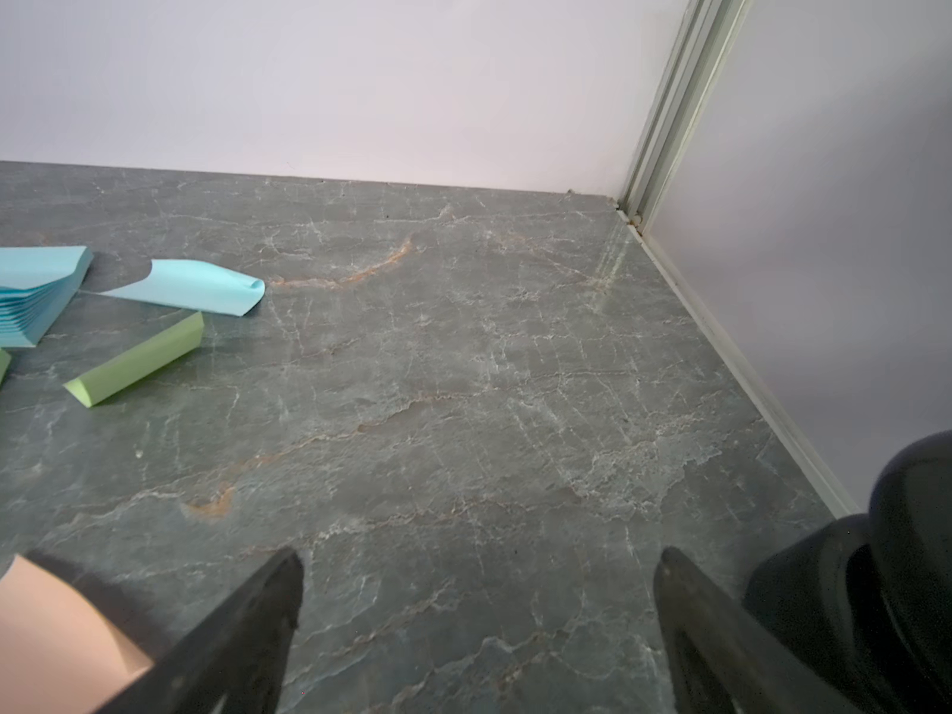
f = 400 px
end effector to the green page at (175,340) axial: 5.1in
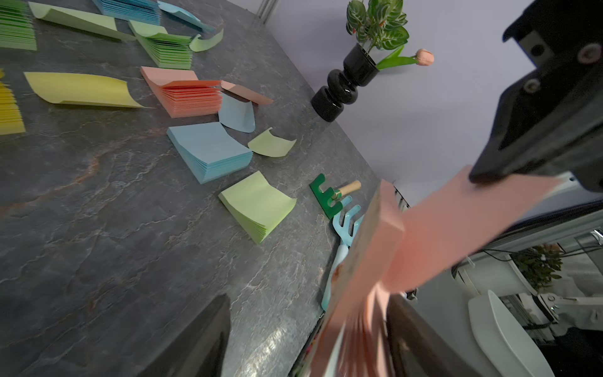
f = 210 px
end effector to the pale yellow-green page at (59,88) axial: 6.4in
